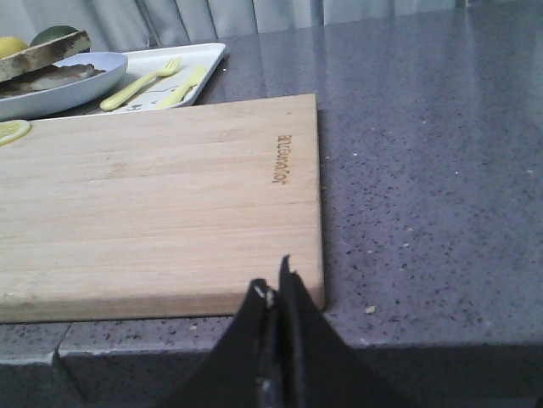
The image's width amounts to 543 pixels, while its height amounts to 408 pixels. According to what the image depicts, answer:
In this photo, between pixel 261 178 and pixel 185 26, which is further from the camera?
pixel 185 26

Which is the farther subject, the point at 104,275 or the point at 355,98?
the point at 355,98

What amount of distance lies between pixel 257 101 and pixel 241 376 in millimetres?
331

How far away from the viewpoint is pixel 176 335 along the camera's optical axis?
18.5cm

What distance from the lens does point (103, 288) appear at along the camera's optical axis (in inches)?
7.72

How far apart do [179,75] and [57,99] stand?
164 mm

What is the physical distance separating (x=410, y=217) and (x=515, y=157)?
98mm

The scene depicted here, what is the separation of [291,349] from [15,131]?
15.68 inches

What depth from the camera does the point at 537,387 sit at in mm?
172

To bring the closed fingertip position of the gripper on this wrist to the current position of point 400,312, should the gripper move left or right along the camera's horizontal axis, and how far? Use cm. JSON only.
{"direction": "right", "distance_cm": 5.4}

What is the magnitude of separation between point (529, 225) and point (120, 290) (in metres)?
0.207

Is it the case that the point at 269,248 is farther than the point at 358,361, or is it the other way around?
the point at 269,248

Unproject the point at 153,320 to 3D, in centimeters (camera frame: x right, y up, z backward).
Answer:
(-5.3, -5.8, -19.4)

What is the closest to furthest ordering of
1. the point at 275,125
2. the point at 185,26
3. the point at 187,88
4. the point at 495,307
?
the point at 495,307
the point at 275,125
the point at 187,88
the point at 185,26

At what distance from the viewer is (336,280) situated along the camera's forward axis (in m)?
0.203

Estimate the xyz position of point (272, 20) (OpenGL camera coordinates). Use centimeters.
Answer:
(0.7, 28.9, -70.1)

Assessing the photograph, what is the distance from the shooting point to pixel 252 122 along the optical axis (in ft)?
1.113

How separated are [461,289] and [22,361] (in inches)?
7.77

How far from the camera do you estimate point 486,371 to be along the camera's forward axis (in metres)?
0.170

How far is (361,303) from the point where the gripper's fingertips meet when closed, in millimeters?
84

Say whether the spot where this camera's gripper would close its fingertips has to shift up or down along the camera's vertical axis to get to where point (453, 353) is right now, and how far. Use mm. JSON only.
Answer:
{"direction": "down", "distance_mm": 31}

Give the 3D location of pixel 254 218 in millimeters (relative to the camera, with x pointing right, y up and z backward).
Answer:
(-8, -13, -227)

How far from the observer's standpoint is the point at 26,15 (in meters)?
0.723

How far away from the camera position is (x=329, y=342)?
0.080 meters

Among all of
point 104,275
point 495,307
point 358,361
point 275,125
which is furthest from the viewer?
point 275,125

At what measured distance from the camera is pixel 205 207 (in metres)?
0.242

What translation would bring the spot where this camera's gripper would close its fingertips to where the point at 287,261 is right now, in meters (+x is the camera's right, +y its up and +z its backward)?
(0.005, 0.002, -0.070)
